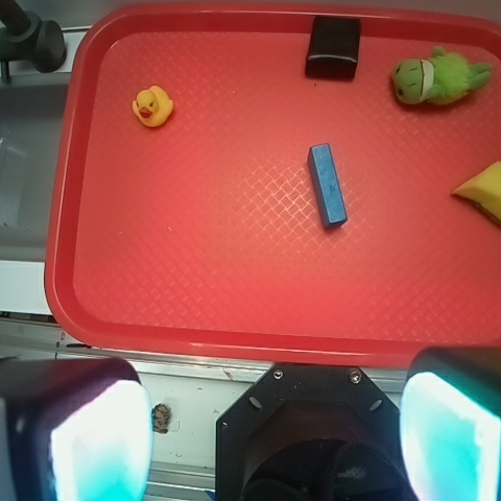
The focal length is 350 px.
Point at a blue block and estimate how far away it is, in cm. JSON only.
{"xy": [320, 162], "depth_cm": 26.6}
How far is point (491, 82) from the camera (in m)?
0.291
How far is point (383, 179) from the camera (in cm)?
28.8
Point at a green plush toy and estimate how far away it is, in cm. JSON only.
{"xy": [442, 78], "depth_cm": 26.2}
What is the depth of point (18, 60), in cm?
30.7
